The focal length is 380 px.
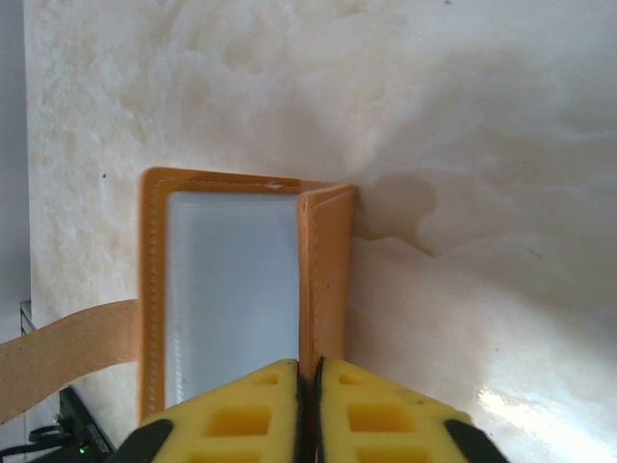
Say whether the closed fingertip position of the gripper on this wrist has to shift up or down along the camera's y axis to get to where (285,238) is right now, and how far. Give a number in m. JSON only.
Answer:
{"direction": "up", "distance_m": 0.034}

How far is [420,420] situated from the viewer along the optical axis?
0.208 feet

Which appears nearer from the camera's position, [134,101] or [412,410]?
[412,410]

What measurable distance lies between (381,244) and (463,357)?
4.7 cm

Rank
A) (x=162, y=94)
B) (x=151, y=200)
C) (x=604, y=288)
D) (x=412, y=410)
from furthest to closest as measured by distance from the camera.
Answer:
(x=162, y=94) → (x=151, y=200) → (x=604, y=288) → (x=412, y=410)

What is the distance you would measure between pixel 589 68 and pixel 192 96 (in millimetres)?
189

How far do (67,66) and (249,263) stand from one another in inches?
13.91

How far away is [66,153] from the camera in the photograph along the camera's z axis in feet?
1.230

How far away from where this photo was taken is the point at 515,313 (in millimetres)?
114

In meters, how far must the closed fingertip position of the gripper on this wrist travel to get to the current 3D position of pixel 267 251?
0.043

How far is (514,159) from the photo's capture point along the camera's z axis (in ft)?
0.362

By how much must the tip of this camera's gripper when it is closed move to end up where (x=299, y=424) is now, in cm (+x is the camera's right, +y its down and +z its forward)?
(-0.2, -0.3, -2.8)

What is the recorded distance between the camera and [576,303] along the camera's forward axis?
4.06 inches

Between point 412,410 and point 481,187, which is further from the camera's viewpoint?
point 481,187

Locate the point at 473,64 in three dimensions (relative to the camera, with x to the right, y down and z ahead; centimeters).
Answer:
(5.1, -5.3, 11.6)

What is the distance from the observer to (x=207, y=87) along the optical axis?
208mm

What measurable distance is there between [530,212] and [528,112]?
29 mm

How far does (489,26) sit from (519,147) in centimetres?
3.7

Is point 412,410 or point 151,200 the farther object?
point 151,200

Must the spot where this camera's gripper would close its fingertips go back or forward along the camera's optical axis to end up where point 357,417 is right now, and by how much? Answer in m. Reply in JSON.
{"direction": "back", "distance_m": 0.023}

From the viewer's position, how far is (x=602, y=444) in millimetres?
102

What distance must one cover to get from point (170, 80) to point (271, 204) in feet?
0.526

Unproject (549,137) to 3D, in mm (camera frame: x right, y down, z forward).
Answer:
(67, -27, 104)

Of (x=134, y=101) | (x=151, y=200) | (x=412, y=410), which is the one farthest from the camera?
(x=134, y=101)

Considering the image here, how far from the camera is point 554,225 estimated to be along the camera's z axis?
0.344 feet

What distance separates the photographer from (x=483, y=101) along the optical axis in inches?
4.51

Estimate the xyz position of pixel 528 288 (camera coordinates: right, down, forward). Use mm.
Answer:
(65, 16, 110)
